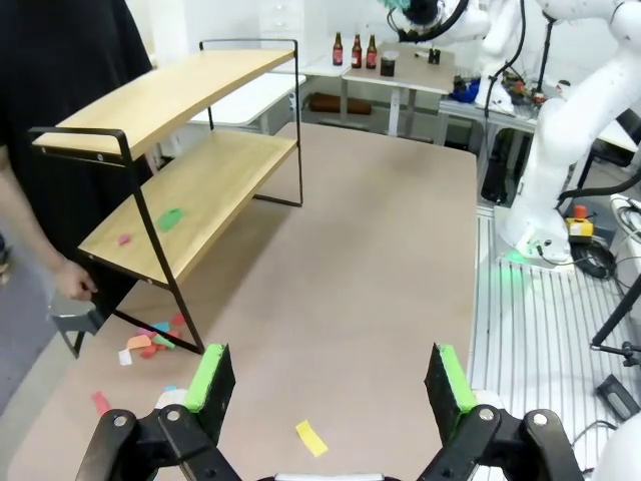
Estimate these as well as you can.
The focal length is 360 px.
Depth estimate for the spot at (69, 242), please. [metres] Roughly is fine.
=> roughly 0.65 metres
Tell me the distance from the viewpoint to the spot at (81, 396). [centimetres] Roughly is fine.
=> roughly 45 centimetres
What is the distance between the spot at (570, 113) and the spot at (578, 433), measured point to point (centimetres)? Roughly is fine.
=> roughly 66 centimetres
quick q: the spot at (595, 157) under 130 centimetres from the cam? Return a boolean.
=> false
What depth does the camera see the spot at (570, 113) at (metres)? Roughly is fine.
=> roughly 0.63 metres
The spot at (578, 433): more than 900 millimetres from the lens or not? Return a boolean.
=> false
